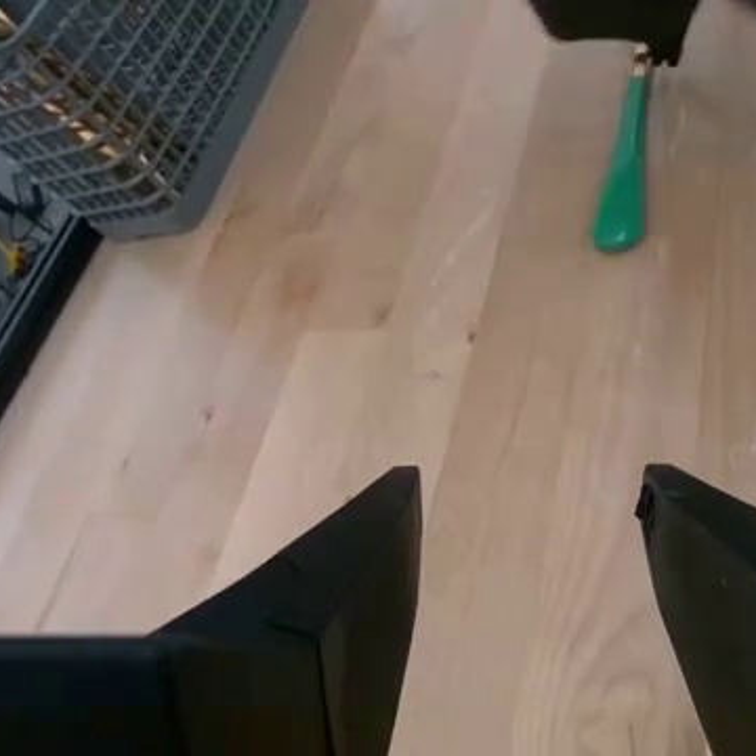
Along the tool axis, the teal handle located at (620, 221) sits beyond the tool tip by 19.0 centimeters.
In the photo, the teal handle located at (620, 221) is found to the right of the gripper.
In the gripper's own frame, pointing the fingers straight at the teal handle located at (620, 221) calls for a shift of 5.3 centimeters to the right and 2.4 centimeters up.
